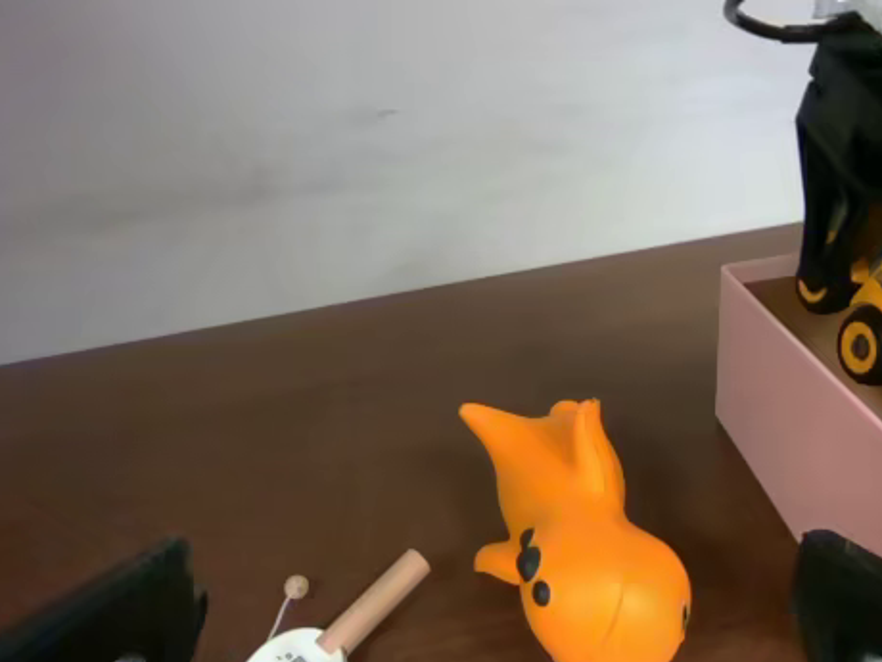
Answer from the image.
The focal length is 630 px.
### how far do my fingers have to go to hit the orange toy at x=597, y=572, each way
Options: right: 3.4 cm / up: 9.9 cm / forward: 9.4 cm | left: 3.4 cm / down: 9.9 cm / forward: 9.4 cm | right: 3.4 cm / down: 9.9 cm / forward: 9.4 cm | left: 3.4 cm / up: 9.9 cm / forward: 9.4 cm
right: 3.4 cm / down: 9.9 cm / forward: 9.4 cm

